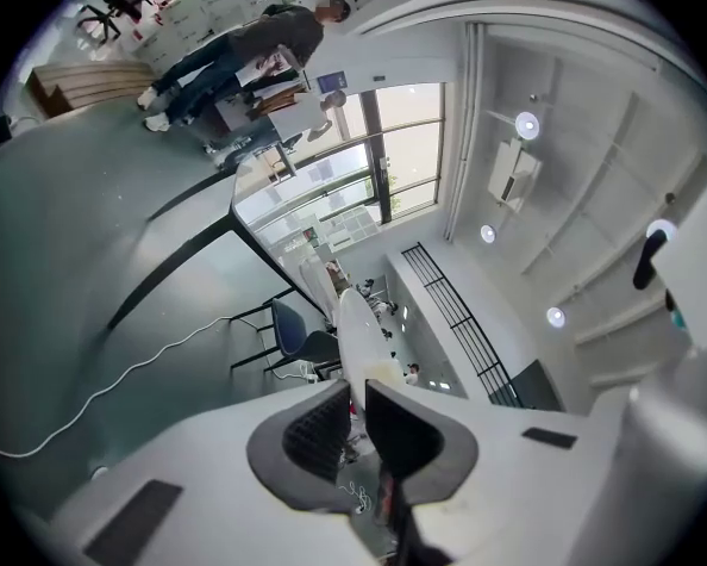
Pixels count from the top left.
Can you tell how far the point at column 221, row 198 is from the camera? [m]
Around 1.47 meters.
How far is the point at column 348, row 259 away from the point at column 456, row 219? [m]
Approximately 3.78 meters.
What distance is the point at column 456, row 219 from the camera at? [m]
The camera is 5.25 meters from the point at column 456, row 219.
Tell me the distance between the point at column 221, row 198 and the point at column 335, row 185. [m]
About 3.09 meters.
Is the distance from the camera to the point at column 348, row 259 greater than the distance to the point at column 335, row 185?
yes
So which is further, the point at column 489, row 159 or the point at column 495, row 265?
That's the point at column 495, row 265.
